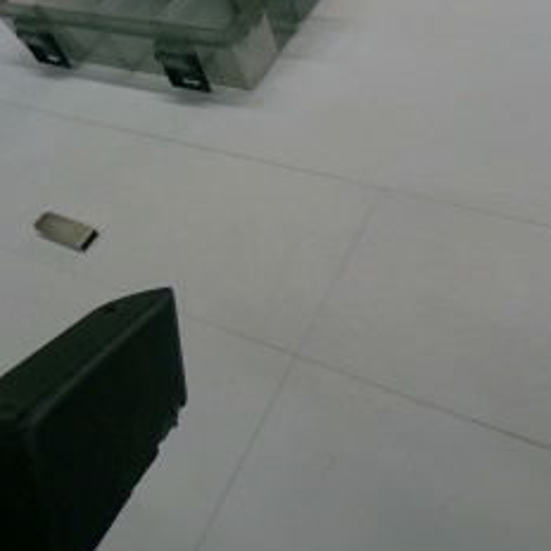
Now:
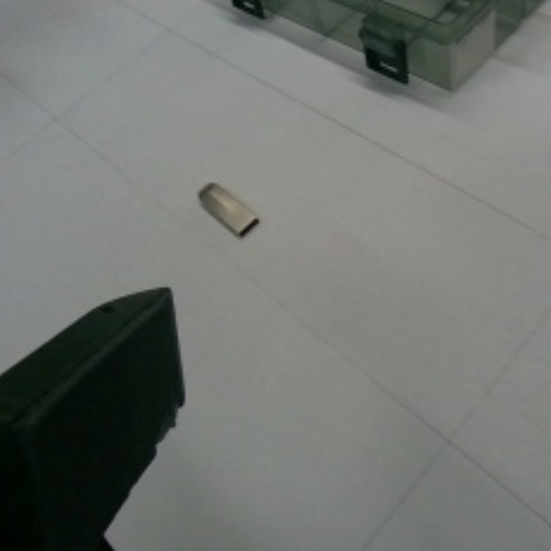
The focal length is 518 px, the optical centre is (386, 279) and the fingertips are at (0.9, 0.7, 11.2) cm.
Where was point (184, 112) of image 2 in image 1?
[6, 161]
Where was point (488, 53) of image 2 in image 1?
[274, 54]
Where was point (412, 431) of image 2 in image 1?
[264, 357]
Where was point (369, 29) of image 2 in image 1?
[162, 51]
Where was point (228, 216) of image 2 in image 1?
[67, 237]
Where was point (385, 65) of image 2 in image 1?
[188, 80]
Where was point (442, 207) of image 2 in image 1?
[258, 180]
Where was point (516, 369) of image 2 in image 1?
[341, 283]
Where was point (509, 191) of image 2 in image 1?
[311, 154]
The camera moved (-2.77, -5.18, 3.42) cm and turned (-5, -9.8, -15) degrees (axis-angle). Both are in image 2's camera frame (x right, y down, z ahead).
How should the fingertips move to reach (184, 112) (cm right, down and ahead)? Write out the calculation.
Same point in image 1: (6, 161)
Lens distortion: small
Corrected for the turn = (6, 161) rotated by (5, 9.8, 15) degrees = (163, 49)
Shift in y = 49 - 112 = -63 px
Pixels from centre = 49 - 279 = -230 px
Depth = (focal length * move down - pixels from centre * move ahead) / shift = (518 * (-5.18) - (-230) * 3.42) / (-63) = (-2683.24 - (-786.6)) / (-63) = -1896.64 / (-63) = 30.1 cm
Right of the camera = (x - centre x) * depth / focal length = (184 - 386) * 30.1 / 518 = -11.7 cm
Down from the camera = (y - centre y) * depth / focal length = (112 - 279) * 30.1 / 518 = -9.7 cm
Offset = (right, down, depth) - fingertips = (-11.7, -9.7, 30.1) - (0.9, 0.7, 11.2) = (-12.6, -10.4, 18.9) cm
Is that point where the fingertips would close? no
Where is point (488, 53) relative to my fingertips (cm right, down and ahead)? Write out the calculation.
Same point in image 1: (274, 54)
Lens distortion: small
Corrected for the turn = (274, 54) rotated by (5, 9.8, 15) degrees = (430, -9)
Shift in y = -9 - 53 = -62 px
Pixels from centre = -9 - 279 = -288 px
Depth = (focal length * move down - pixels from centre * move ahead) / shift = (518 * (-5.18) - (-288) * 3.42) / (-62) = (-2683.24 - (-984.96)) / (-62) = -1698.28 / (-62) = 27.4 cm
Right of the camera = (x - centre x) * depth / focal length = (488 - 386) * 27.4 / 518 = 5.4 cm
Down from the camera = (y - centre y) * depth / focal length = (53 - 279) * 27.4 / 518 = -12.0 cm
Offset = (right, down, depth) - fingertips = (5.4, -12.0, 27.4) - (0.9, 0.7, 11.2) = (4.5, -12.7, 16.2) cm
Is that point where the fingertips would close? no
